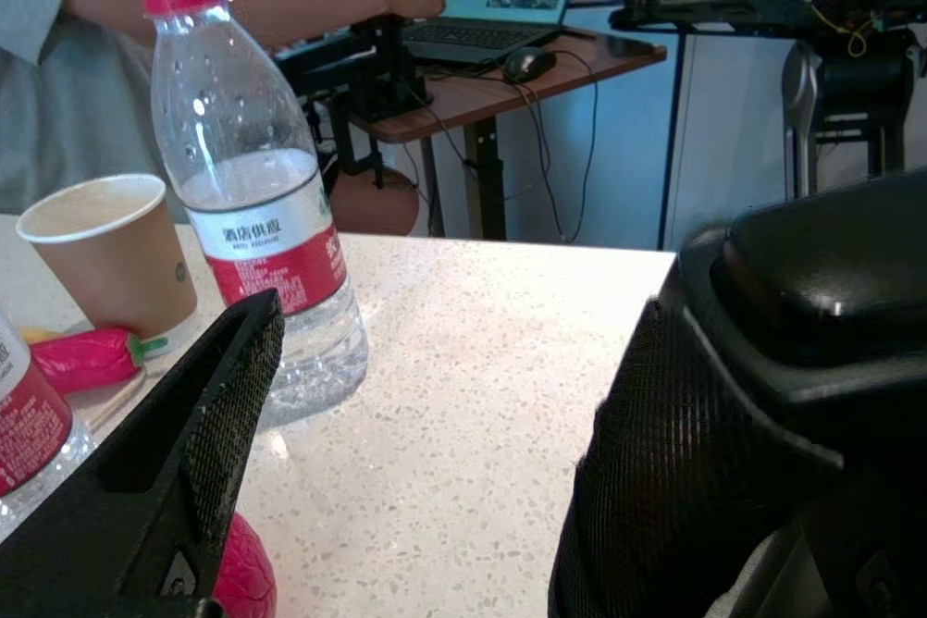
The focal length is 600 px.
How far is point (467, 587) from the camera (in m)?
0.24
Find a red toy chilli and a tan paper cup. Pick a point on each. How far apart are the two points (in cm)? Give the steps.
Red toy chilli: at (81, 357), depth ≈ 33.3 cm
Tan paper cup: at (108, 249), depth ≈ 32.1 cm
Offset across the image ≈ 6.3 cm
Depth offset = 33.3 − 32.1 = 1.2 cm
Distance = √(offset across the image² + depth offset²) = √(6.3² + 1.2²) = 6.4 cm
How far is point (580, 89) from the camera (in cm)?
145.8
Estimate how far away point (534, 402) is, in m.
0.31
